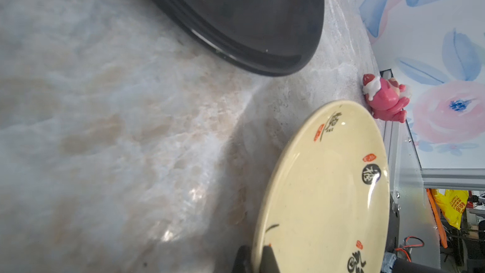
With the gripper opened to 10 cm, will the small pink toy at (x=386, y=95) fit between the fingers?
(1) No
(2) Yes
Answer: (2) Yes
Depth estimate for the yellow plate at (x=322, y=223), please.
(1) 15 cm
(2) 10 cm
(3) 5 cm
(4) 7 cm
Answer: (1) 15 cm
